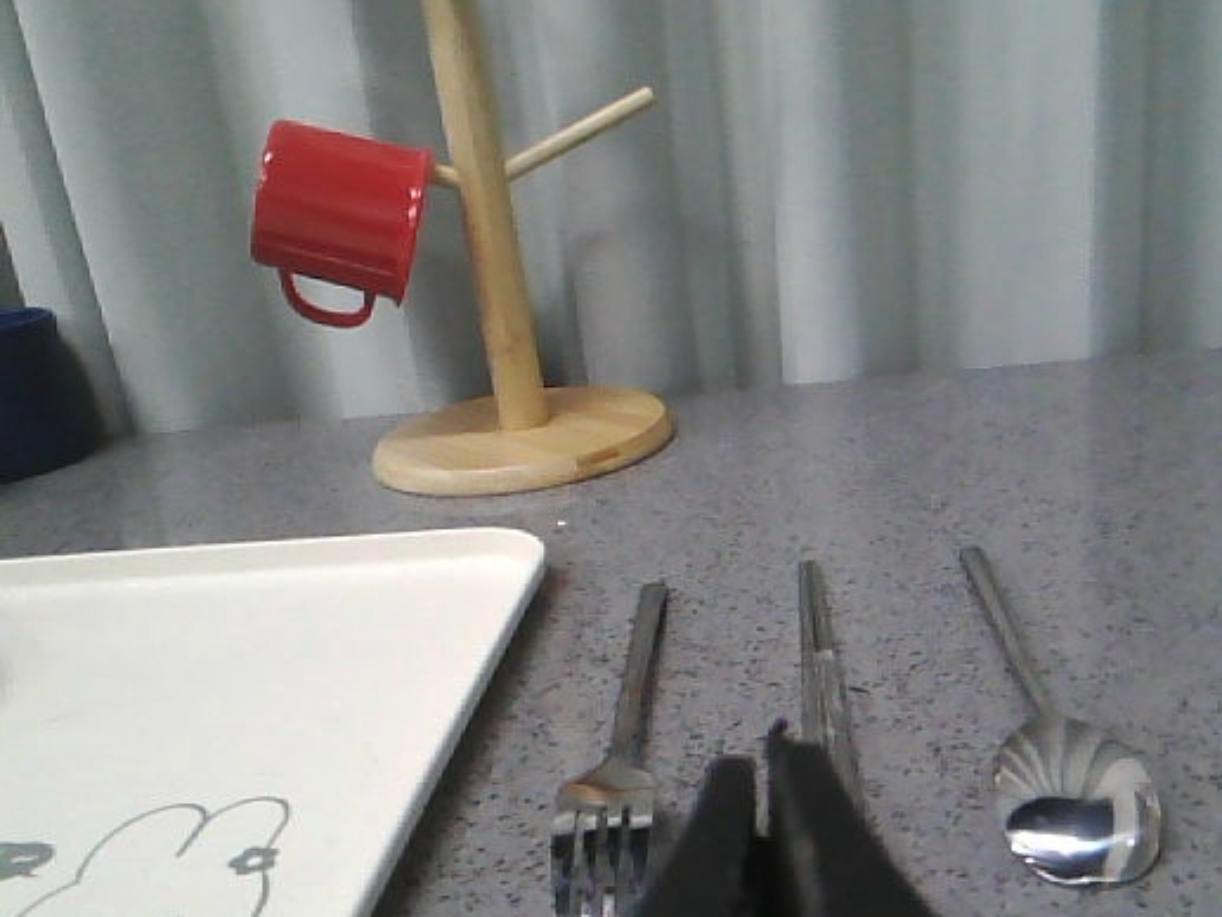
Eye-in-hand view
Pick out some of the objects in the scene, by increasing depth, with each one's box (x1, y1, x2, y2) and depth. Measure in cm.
- metal spoon: [960, 546, 1163, 886], 26.8 cm
- red mug: [251, 121, 433, 329], 51.2 cm

